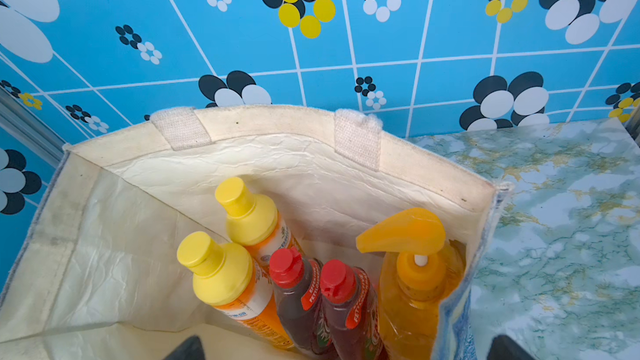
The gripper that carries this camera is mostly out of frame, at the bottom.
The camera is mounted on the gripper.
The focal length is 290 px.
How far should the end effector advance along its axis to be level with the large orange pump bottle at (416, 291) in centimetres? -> 9.5
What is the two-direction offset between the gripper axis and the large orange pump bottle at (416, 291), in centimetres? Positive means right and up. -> 5.4, -7.0
